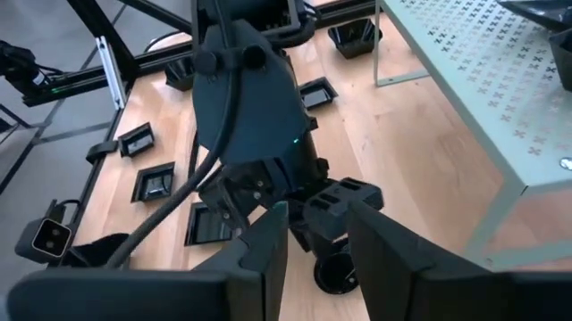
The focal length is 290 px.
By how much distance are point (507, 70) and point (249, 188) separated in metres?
0.229

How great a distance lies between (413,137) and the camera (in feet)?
1.300

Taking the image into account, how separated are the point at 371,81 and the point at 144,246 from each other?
16.82 inches

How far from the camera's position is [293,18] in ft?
0.642

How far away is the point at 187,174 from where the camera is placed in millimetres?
441

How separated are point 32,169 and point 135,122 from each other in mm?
1951

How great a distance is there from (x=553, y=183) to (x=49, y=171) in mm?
2404

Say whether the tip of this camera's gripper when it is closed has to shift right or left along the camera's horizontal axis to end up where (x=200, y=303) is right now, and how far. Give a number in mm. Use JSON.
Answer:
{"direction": "left", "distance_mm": 21}

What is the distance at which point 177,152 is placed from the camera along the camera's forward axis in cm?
47.6

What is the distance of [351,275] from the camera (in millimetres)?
296

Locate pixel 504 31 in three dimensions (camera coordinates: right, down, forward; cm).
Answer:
(20.0, -12.0, 26.3)

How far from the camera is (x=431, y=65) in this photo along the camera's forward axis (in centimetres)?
25.9

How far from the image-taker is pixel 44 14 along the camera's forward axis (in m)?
3.722

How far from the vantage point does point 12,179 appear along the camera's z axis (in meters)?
1.884

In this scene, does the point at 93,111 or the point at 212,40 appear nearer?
the point at 212,40

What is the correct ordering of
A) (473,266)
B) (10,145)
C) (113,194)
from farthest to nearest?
(10,145), (113,194), (473,266)

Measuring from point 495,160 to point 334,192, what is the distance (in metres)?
0.110

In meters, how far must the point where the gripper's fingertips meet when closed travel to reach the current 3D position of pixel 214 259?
0.054

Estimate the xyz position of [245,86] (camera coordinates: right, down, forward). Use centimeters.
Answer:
(-2.3, -4.2, 16.1)

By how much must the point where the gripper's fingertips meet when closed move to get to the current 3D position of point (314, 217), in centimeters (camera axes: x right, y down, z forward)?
(0.9, 2.1, 9.5)

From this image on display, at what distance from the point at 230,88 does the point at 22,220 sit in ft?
6.929

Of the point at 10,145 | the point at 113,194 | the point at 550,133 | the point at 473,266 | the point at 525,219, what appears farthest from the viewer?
the point at 10,145

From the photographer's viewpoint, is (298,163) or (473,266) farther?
(298,163)

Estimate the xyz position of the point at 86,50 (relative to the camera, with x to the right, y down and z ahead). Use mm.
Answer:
(-1966, -1093, 2794)

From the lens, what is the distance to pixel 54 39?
314.2 cm

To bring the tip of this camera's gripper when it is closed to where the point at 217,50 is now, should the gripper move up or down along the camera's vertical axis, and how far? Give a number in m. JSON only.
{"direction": "up", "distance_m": 0.079}

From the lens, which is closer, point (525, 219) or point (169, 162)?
point (525, 219)
